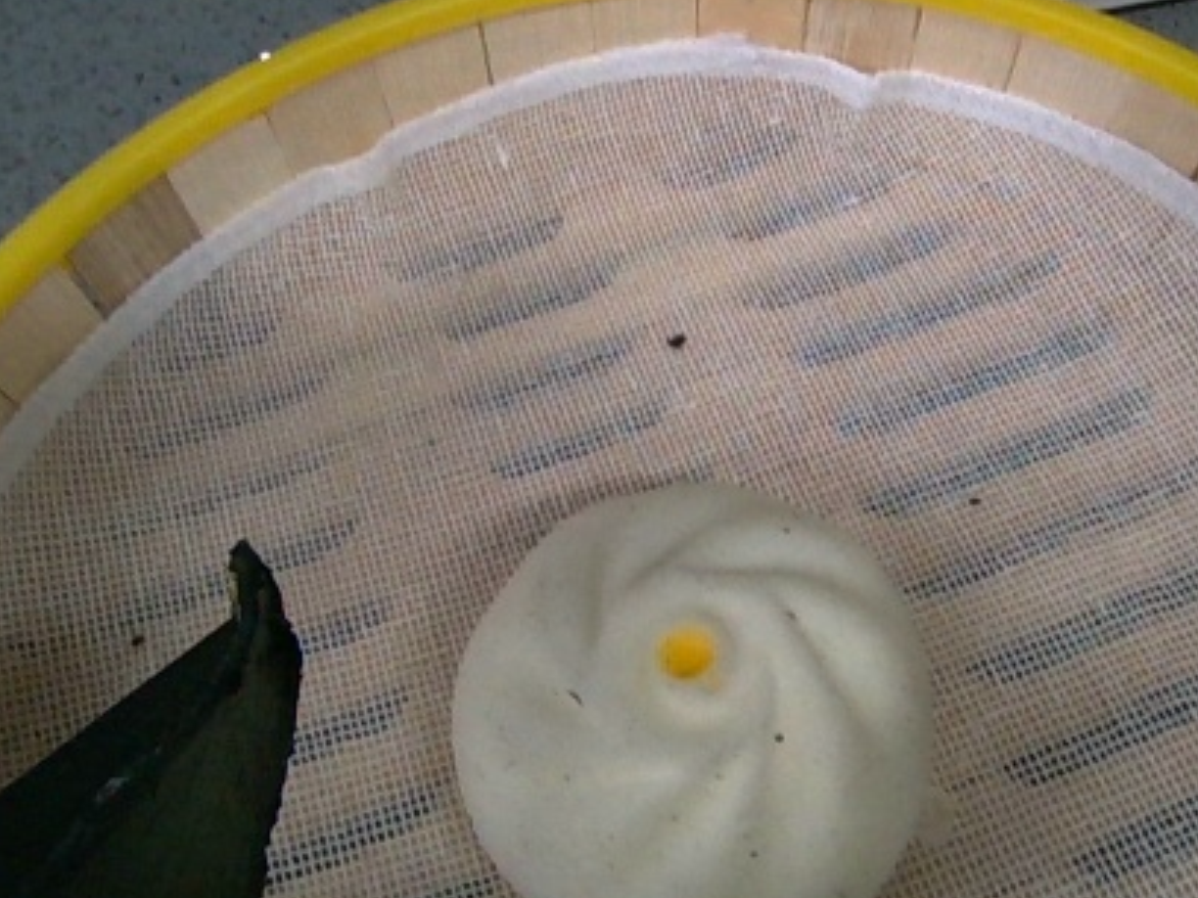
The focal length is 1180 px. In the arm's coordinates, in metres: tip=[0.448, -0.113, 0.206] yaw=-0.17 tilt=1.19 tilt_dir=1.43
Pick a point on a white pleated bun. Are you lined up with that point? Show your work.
White pleated bun: pixel (694, 729)
Spot straight below the gripper: (767, 751)
Gap right in the image: about -0.007 m
Gap up in the image: about 0.002 m
Image right, in the arm's axes = (cos(yaw), sin(yaw)) = (cos(-0.17), sin(-0.17)) = (0.986, -0.169)
Image up, in the arm's axes = (-sin(yaw), cos(yaw)) = (0.169, 0.986)
Move = gap right * image right + gap up * image up = -0.007 * (0.986, -0.169) + 0.002 * (0.169, 0.986) = (-0.007, 0.003) m
Target = tip + move = (0.448, -0.113) + (-0.007, 0.003) = (0.441, -0.110) m
Length of the move = sqrt((-0.007)^2 + 0.003^2) = 0.008 m
Lined up (within 0.02 m)? 0.008 < 0.02, so yes
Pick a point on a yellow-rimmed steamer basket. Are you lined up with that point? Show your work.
Yellow-rimmed steamer basket: pixel (86, 189)
Spot straight below the gripper: (767, 751)
Gap right in the image: about -0.090 m
Gap up in the image: about 0.073 m
Image right, in the arm's axes = (cos(yaw), sin(yaw)) = (cos(-0.17), sin(-0.17)) = (0.986, -0.169)
Image up, in the arm's axes = (-sin(yaw), cos(yaw)) = (0.169, 0.986)
Move = gap right * image right + gap up * image up = -0.090 * (0.986, -0.169) + 0.073 * (0.169, 0.986) = (-0.076, 0.087) m
Target = tip + move = (0.448, -0.113) + (-0.076, 0.087) = (0.372, -0.026) m
Length of the move = sqrt((-0.076)^2 + 0.087^2) = 0.116 m
Lined up (within 0.02 m)? 0.116 >= 0.02, so no
